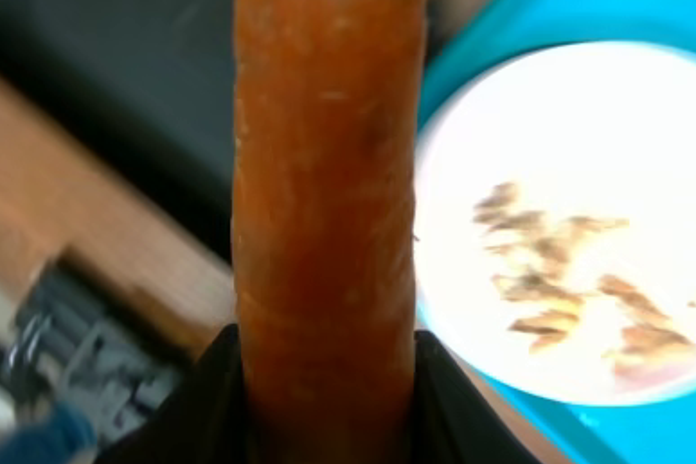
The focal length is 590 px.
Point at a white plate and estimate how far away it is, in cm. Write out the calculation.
Position in the image: (628, 132)
Edges: (617, 42), (617, 403)
Size in pixels = 403 − 42 = 361 px
True size ≈ 19.0 cm
Distance from the camera = focal length × true size ÷ size in pixels = 590 × 19.0 ÷ 361 = 31.1 cm
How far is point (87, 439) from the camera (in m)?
0.380
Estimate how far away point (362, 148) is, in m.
0.067
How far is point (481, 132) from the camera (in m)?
0.305
